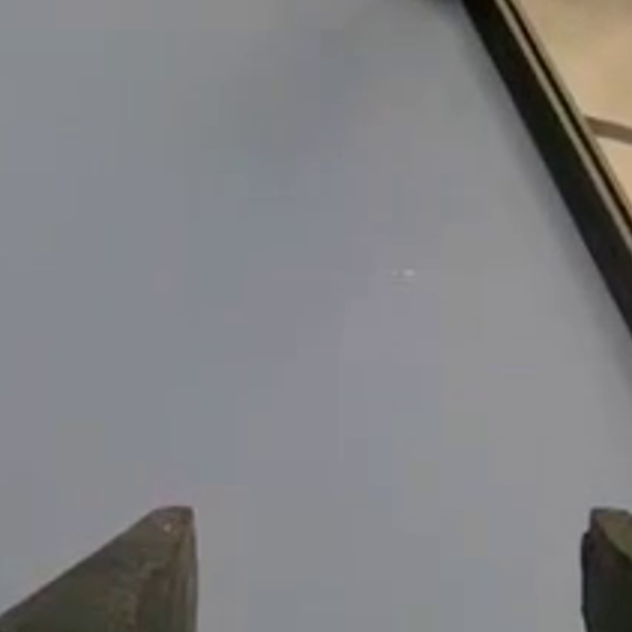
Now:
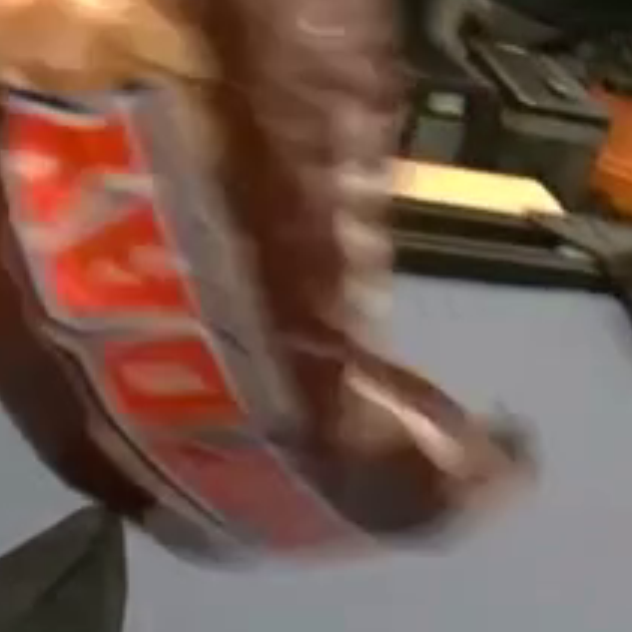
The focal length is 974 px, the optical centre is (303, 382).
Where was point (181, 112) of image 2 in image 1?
moved
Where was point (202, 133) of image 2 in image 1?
moved
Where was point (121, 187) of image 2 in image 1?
moved
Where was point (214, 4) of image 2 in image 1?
moved
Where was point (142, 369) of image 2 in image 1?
moved
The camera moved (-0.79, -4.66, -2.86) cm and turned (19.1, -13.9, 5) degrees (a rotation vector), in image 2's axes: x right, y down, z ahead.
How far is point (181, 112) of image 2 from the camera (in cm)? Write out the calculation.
Same point in image 1: it moved, so can't triangulate
Depth by eye ≈ 7.7 cm
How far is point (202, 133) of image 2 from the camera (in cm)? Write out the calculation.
Same point in image 1: it moved, so can't triangulate
Depth by eye ≈ 7.8 cm
